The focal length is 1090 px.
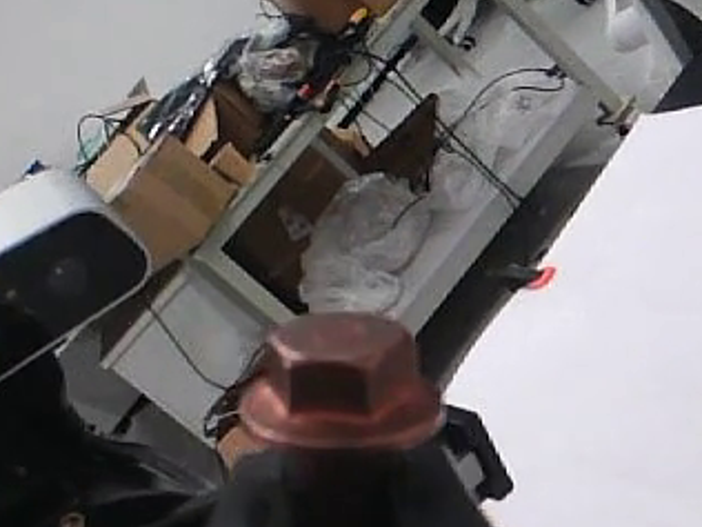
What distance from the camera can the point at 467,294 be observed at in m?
2.913

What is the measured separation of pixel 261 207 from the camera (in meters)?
3.016

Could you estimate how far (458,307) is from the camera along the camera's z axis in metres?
2.898

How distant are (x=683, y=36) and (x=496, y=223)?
4.140ft

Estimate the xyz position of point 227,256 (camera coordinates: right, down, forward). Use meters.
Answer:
(-0.304, -0.017, 2.673)

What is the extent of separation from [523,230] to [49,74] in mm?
2053

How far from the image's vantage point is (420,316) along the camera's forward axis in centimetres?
268.5

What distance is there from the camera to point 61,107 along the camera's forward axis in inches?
160.10

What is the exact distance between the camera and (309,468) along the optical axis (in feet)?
0.334

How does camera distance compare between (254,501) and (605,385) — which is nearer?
(254,501)

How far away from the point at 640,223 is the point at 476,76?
254.3 centimetres

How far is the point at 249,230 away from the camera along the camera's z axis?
3.000 meters

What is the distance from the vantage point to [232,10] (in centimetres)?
409.9

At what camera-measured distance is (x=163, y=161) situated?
8.073 ft

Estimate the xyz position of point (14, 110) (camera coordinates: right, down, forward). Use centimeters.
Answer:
(-125.7, -57.3, 404.1)

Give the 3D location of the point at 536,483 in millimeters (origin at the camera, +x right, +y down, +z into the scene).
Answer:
(106, 126, 632)

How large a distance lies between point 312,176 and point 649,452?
2519 millimetres
